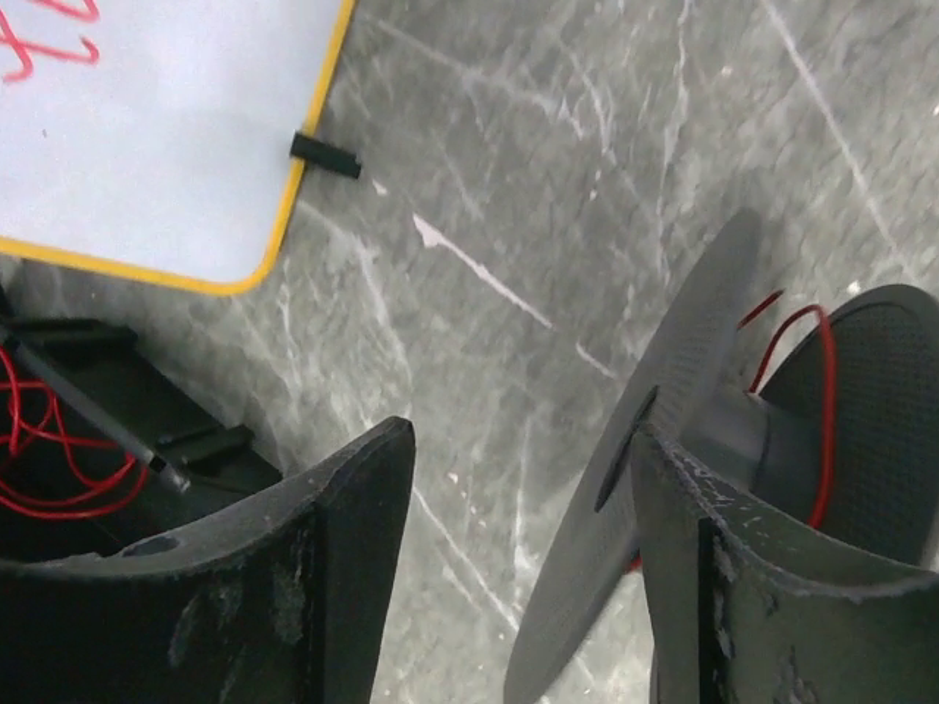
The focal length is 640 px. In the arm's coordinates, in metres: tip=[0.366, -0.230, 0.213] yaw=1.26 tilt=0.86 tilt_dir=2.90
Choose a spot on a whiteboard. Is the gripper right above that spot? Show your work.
Whiteboard: at (119, 109)
Spot straight below the gripper: (569, 377)
Error right in the picture ≈ -0.186 m
Error up in the picture ≈ 0.118 m
Picture right, in the arm's axes = (cos(yaw), sin(yaw)) = (cos(1.26), sin(1.26)) = (0.306, 0.952)
Picture up, in the arm's axes = (-sin(yaw), cos(yaw)) = (-0.952, 0.306)
Move = error right × picture right + error up × picture up = -0.186 × (0.306, 0.952) + 0.118 × (-0.952, 0.306) = (-0.169, -0.141) m
New position = tip + move = (0.366, -0.230) + (-0.169, -0.141) = (0.197, -0.371) m
Length of the move = √((-0.169)² + (-0.141)²) = 0.220 m
Lined up (within 0.02 m)? 0.220 ≥ 0.02, so no
